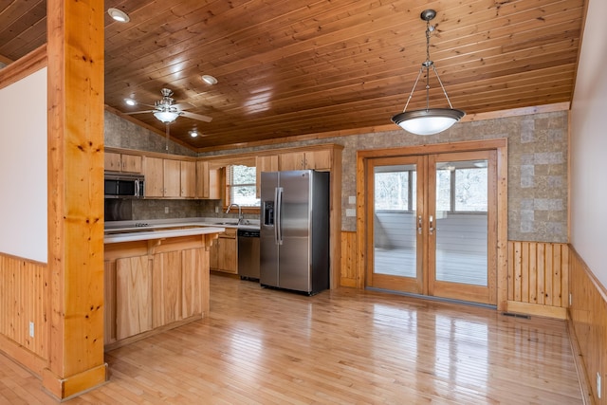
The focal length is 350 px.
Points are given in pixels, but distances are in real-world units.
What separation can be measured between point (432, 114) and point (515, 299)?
3085mm

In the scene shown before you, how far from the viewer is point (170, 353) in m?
3.12

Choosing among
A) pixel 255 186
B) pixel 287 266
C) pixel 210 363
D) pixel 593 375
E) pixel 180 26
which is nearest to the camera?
pixel 593 375

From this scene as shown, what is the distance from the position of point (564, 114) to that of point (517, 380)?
10.0ft

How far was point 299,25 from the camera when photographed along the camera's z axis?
3.25 meters

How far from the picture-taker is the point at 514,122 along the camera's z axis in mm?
4277

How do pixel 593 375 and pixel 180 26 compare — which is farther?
pixel 180 26

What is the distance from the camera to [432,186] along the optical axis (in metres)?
4.90

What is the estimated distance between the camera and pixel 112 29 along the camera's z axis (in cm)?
371

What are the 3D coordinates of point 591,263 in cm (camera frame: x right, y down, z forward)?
(196, 41, 238)

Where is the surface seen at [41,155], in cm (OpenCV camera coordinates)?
(-196, -35, 261)

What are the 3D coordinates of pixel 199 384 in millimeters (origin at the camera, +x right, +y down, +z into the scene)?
(-771, 1353, 2590)

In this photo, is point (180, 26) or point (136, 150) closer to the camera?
point (180, 26)

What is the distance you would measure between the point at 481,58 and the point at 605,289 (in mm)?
2456

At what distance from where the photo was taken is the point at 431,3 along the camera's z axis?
2791 millimetres

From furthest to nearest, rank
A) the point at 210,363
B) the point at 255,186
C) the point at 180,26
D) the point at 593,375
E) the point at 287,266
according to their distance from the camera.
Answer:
the point at 255,186 → the point at 287,266 → the point at 180,26 → the point at 210,363 → the point at 593,375

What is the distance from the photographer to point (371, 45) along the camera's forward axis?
3424 mm

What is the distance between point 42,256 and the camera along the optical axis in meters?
2.61

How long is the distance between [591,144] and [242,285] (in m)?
4.82

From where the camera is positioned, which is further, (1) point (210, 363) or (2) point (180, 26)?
(2) point (180, 26)

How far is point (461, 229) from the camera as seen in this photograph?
4.72m

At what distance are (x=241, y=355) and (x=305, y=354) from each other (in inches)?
22.5

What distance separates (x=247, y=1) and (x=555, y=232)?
415cm
